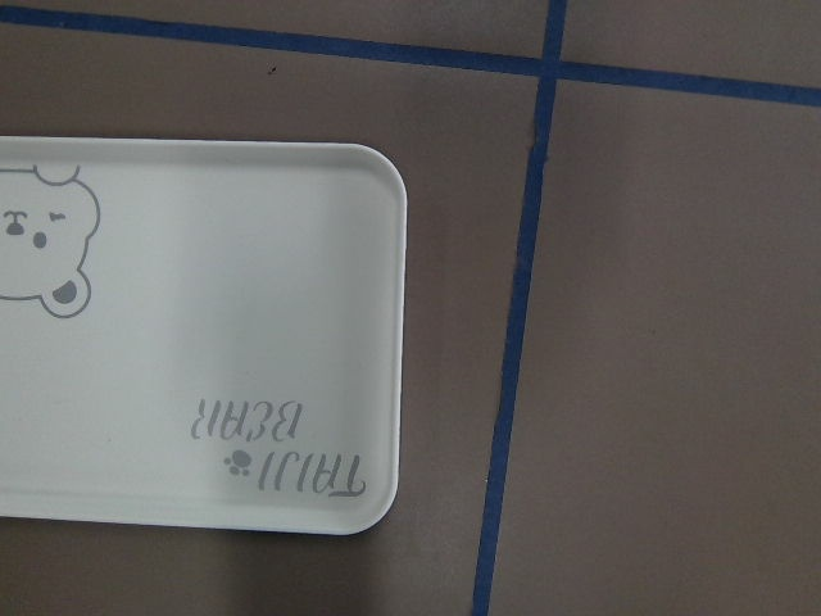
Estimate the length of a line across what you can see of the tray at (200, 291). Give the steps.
Physical size ≈ 22.4 cm
Edges: (195, 525), (204, 141)
Size in pixels = sqrt((204 - 195)^2 + (525 - 141)^2) = 384 px
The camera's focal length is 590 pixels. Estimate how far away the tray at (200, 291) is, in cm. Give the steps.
Depth = focal length * physical size / size in pixels = 590 * 22.4 / 384 = 34.4 cm
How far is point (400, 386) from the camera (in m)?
0.345
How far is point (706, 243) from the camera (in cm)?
33.9
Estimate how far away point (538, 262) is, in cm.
34.2
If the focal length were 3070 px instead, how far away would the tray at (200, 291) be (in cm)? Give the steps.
Depth = focal length * physical size / size in pixels = 3070 * 22.4 / 384 = 179.1 cm
